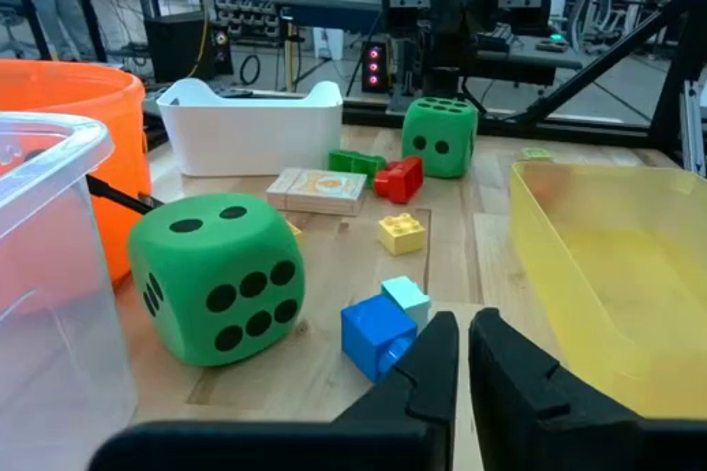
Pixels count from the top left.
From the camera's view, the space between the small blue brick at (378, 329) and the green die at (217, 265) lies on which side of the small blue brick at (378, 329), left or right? Left
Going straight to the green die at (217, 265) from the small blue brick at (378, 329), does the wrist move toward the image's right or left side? Left
